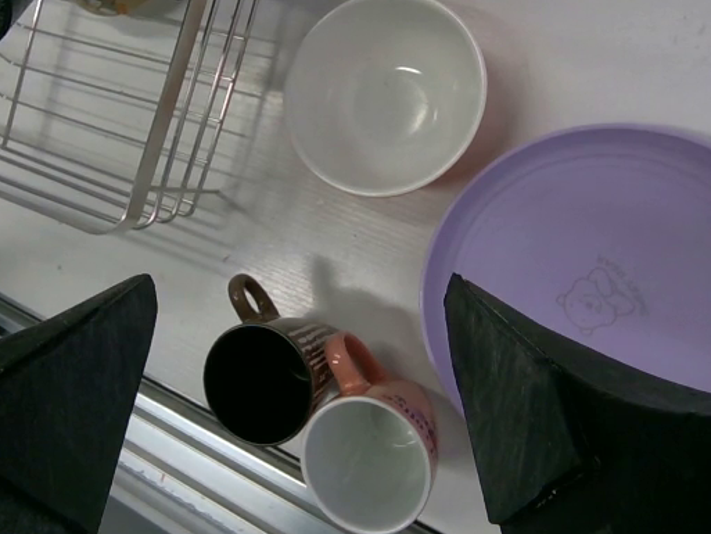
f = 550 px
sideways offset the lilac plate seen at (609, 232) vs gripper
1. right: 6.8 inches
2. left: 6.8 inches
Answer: 1
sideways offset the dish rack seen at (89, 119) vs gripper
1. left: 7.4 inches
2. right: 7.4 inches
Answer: 1
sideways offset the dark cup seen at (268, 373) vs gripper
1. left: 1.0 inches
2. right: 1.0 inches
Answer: 1
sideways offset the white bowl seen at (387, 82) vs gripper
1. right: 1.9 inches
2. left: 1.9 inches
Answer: 1
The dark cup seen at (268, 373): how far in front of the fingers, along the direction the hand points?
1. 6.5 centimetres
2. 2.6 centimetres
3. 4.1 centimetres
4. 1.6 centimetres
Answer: 1
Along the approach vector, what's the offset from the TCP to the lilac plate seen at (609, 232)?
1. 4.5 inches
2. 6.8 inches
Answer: 1
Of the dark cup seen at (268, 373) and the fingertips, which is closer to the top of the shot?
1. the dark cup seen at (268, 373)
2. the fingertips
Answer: 2
